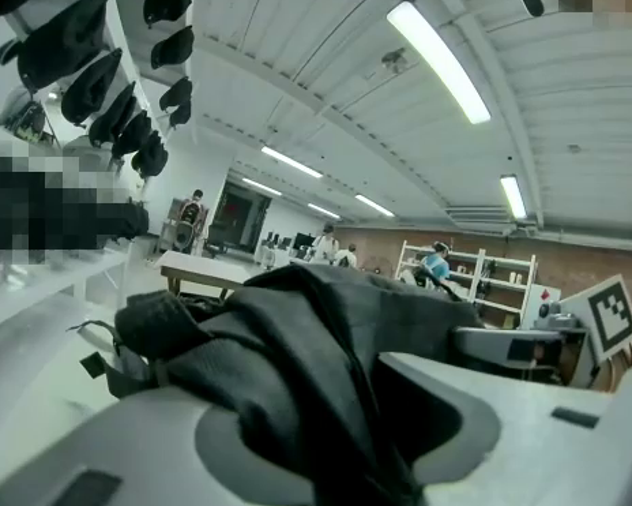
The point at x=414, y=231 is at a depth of 4740 millimetres.
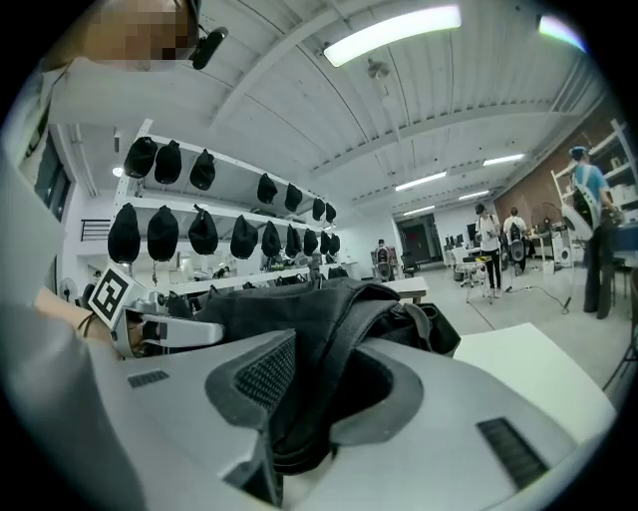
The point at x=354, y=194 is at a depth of 3975 millimetres.
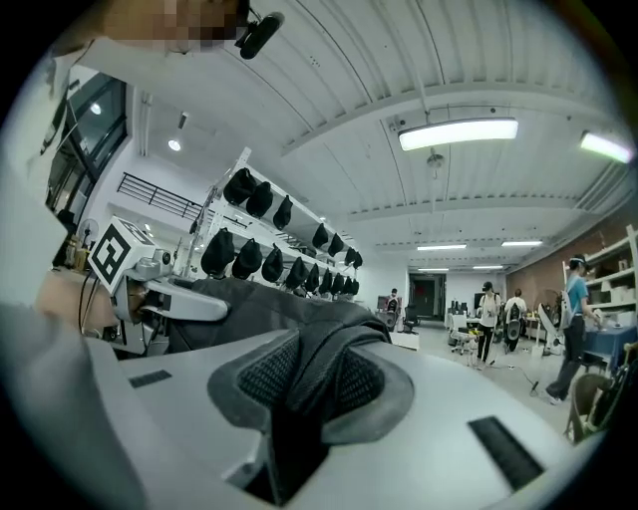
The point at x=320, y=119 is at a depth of 1323 millimetres.
